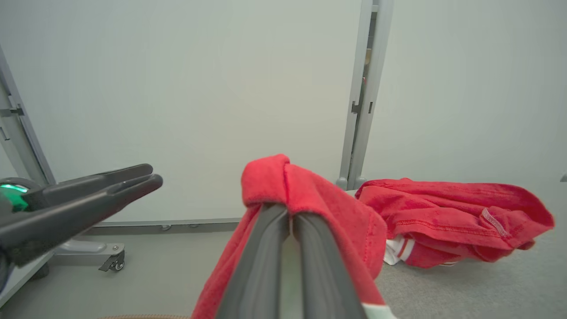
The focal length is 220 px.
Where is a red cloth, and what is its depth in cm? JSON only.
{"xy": [473, 220], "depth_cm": 23.2}
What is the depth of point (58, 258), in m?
0.692
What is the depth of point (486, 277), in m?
0.259
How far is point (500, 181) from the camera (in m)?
0.815
